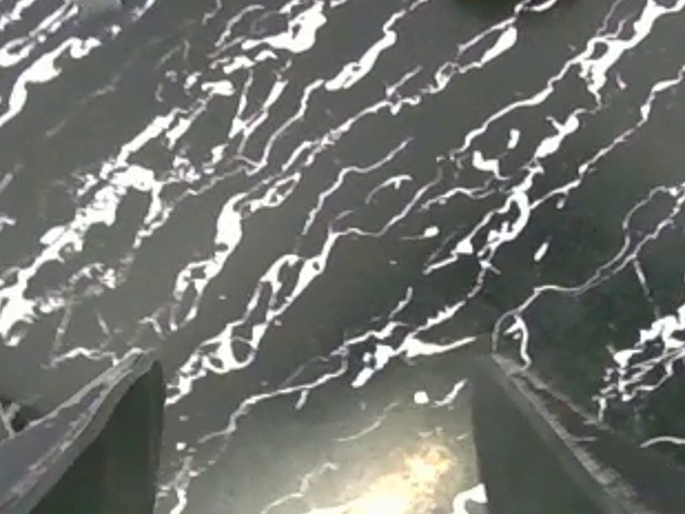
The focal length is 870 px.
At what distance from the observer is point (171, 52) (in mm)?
587

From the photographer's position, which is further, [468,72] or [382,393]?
[468,72]

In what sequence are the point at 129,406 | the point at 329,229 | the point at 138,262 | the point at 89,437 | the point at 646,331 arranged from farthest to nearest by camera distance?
the point at 138,262, the point at 329,229, the point at 646,331, the point at 129,406, the point at 89,437

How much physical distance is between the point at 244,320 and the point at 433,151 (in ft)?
0.46

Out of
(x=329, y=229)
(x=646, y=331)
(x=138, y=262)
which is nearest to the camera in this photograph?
(x=646, y=331)

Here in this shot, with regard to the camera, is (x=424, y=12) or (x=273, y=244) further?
(x=424, y=12)

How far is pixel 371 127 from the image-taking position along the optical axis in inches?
19.94

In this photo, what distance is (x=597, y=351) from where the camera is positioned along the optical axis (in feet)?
1.35

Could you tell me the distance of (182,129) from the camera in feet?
1.82

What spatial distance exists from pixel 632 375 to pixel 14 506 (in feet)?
1.17

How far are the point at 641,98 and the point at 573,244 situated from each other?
3.55 inches

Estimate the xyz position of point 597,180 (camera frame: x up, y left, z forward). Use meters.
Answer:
(0.039, -0.130, 0.447)

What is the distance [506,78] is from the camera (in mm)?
490

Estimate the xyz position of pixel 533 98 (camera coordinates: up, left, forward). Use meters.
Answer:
(0.087, -0.104, 0.480)

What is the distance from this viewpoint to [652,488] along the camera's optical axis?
0.289 feet

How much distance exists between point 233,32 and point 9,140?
178 mm

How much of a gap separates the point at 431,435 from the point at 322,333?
82 millimetres

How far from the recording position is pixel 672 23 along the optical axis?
1.542 feet

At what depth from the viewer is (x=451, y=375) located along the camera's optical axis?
0.43 meters

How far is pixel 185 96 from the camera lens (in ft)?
1.85

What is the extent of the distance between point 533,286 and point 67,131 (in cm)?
33.7

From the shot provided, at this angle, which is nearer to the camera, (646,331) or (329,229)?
(646,331)

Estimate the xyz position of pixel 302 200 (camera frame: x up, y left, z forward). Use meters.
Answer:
(0.033, 0.023, 0.502)
